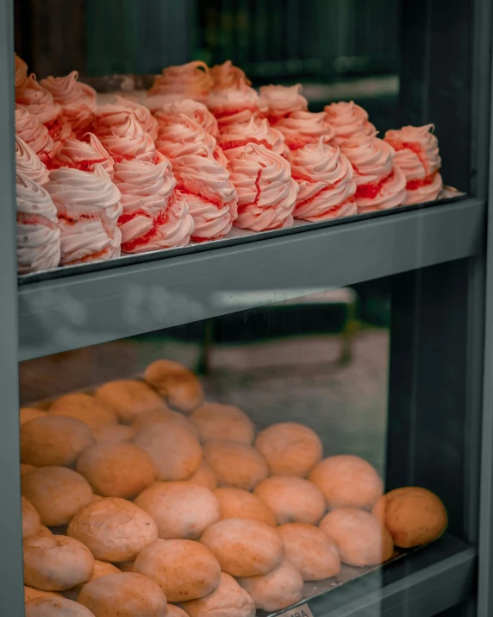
- Please estimate how far the point at (x=386, y=177) lies from the pink meringue pastry located at (x=35, y=228).
- Approx. 0.48 m.
- Could you check if the pink meringue pastry located at (x=35, y=228) is closer to the camera than 1.5 m? (Y/N)
- Y.
- distance from the round bread bun located at (x=113, y=529) to the point at (x=462, y=420)?
- Approx. 0.50 m.
